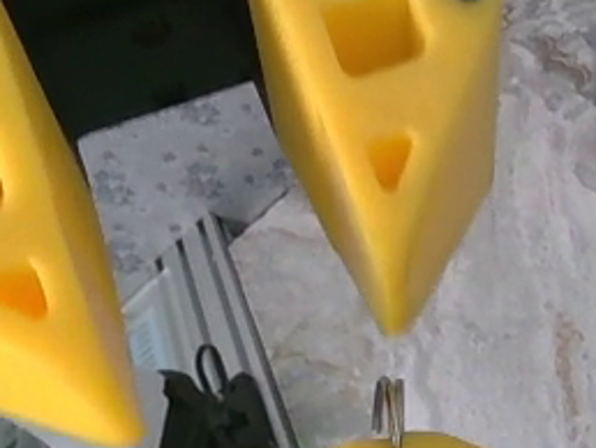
How far is point (571, 377) located from point (472, 137) in millimeters? -> Approximately 501 mm.
From the camera's point of view, which is nearer: point (472, 137) or point (259, 269)? -> Point (472, 137).
Point (15, 301) nearer to the lens than point (259, 218)? -> Yes.
Which one is deeper in the image, point (571, 377) or point (35, 322)? -> Point (571, 377).
Estimate the distance that separates point (35, 322) and point (259, 269). (Unit: millimeters) -> Approximately 747 mm.
